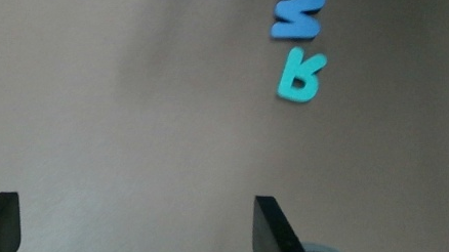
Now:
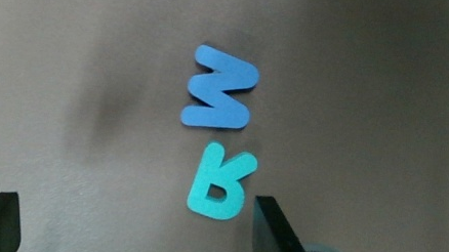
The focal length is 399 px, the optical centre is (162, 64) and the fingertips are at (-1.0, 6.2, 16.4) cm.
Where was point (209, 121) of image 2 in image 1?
[291, 33]
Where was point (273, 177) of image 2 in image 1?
[337, 71]
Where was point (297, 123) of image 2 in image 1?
[354, 32]
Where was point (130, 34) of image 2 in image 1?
out of view
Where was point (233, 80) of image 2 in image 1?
[307, 3]
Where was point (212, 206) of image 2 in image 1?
[296, 92]
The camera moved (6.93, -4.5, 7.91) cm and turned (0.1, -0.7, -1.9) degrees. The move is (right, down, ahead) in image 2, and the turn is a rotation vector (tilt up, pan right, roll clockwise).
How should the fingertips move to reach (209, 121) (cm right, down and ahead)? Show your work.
Match in image 1: (291, 33)
Lens distortion: small
Without the rotation = (291, 33) rotated by (-0.1, 0.7, 1.9) degrees = (297, 38)
Disparity in x = 297 - 209 = 88 px
Pixels from centre = 297 - 162 = 135 px
Depth = (focal length * move right - pixels from centre * move ahead) / disparity = (399 * 6.93 - 135 * 7.91) / 88 = (2765.07 - 1067.85) / 88 = 1697.22 / 88 = 19.3 cm
Right of the camera = (x - centre x) * depth / focal length = (209 - 162) * 19.3 / 399 = 2.3 cm
Down from the camera = (y - centre y) * depth / focal length = (121 - 64) * 19.3 / 399 = 2.8 cm
From the fingertips = (right, down, depth) - fingertips = (2.3, 2.8, 19.3) - (-1.0, 6.2, 16.4) = (3.3, -3.4, 2.9) cm
Would the fingertips close on that exact spot? no
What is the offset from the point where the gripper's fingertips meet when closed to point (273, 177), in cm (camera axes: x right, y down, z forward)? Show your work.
Match in image 1: (337, 71)
Lens distortion: small
Without the rotation = (337, 71) rotated by (-0.1, 0.7, 1.9) degrees = (343, 78)
Disparity in y = 78 - 177 = -99 px
Pixels from centre = 78 - 64 = 14 px
Depth = (focal length * move down - pixels from centre * move ahead) / disparity = (399 * (-4.5) - 14 * 7.91) / (-99) = (-1795.5 - 110.74) / (-99) = -1906.24 / (-99) = 19.3 cm
Right of the camera = (x - centre x) * depth / focal length = (273 - 162) * 19.3 / 399 = 5.4 cm
Down from the camera = (y - centre y) * depth / focal length = (177 - 64) * 19.3 / 399 = 5.5 cm
From the fingertips = (right, down, depth) - fingertips = (5.4, 5.5, 19.3) - (-1.0, 6.2, 16.4) = (6.4, -0.7, 2.9) cm
Would the fingertips close on that exact spot? no
